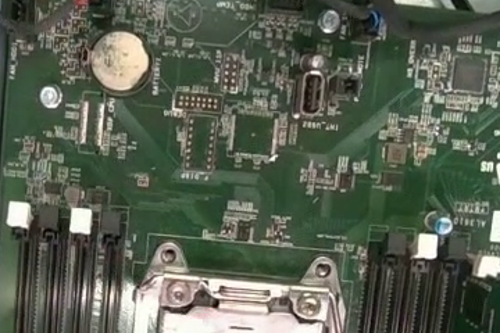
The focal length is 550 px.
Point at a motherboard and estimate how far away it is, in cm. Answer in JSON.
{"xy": [253, 181], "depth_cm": 19.9}
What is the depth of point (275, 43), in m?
0.195
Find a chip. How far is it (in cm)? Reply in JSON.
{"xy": [470, 70], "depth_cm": 19.6}
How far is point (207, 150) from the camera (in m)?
0.198
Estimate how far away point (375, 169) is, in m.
0.199
